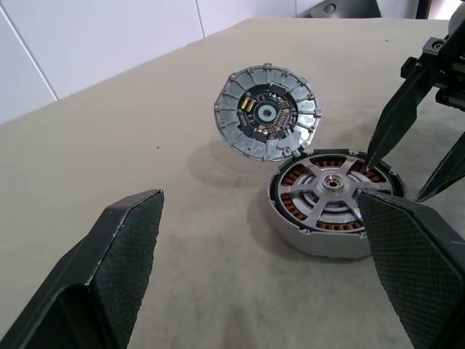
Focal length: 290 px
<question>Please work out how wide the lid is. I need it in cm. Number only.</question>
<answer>8.2</answer>
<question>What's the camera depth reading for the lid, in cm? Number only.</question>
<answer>23.1</answer>
